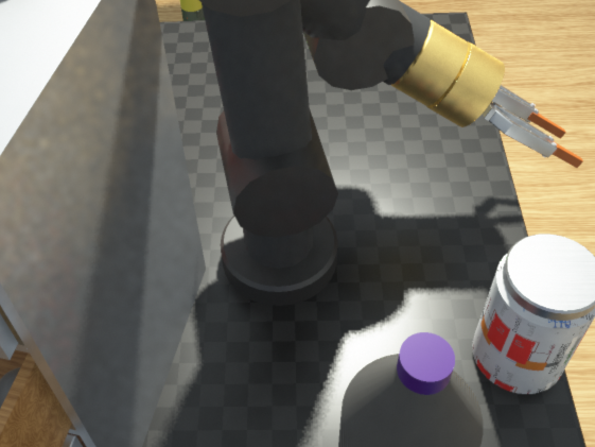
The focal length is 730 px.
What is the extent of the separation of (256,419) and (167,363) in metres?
0.10

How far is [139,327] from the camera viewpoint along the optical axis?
62.9 cm

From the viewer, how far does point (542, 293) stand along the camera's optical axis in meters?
0.62

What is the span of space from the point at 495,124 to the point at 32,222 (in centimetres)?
47.2

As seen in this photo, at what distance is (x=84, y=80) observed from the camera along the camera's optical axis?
1.471ft

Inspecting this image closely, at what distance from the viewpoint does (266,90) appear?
58.0 centimetres

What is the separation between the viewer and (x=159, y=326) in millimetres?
685

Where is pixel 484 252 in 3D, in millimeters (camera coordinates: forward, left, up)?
(830, -208, -32)

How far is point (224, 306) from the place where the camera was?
31.04 inches

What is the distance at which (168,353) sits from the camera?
2.385 ft

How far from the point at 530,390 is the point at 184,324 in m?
0.35

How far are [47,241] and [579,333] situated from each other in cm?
44.9

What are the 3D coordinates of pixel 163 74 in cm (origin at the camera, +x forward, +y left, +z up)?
(58.5, 10.8, 12.0)

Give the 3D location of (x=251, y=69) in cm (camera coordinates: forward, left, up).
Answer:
(56.2, 3.5, 11.9)

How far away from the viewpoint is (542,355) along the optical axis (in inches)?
25.90

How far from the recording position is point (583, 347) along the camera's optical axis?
1.57 m
